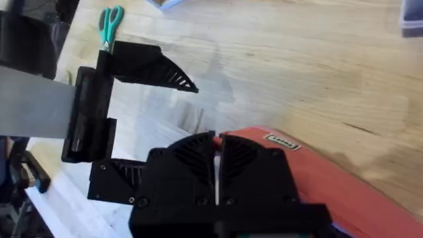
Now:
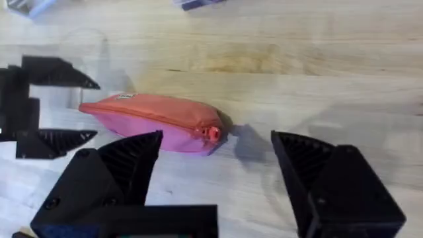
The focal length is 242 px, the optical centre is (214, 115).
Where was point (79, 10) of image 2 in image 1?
[223, 10]
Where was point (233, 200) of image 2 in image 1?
out of view
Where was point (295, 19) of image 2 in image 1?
out of view
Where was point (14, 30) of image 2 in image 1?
[143, 20]
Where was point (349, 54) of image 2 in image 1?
out of view
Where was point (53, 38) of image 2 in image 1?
[183, 37]
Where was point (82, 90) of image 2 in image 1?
[202, 111]
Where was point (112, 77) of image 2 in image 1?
[249, 106]
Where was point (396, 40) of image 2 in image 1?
out of view
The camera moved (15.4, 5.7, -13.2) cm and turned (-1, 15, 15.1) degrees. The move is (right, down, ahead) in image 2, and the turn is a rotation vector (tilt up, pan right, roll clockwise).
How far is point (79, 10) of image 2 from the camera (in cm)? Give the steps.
In image 1: (223, 10)
Lens distortion: small
Without the rotation = (223, 10) rotated by (1, -15, -15.1) degrees = (129, 11)
Disparity in x = 129 - 79 = 50 px
Pixels from centre = 129 - 214 = -85 px
Depth = (focal length * move right - pixels from centre * move ahead) / disparity = (242 * 15.4 - (-85) * (-13.2)) / 50 = (3726.8 - 1122) / 50 = 2604.8 / 50 = 52.1 cm
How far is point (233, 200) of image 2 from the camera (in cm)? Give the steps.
In image 1: out of view, so can't triangulate
Depth by eye: about 37.7 cm
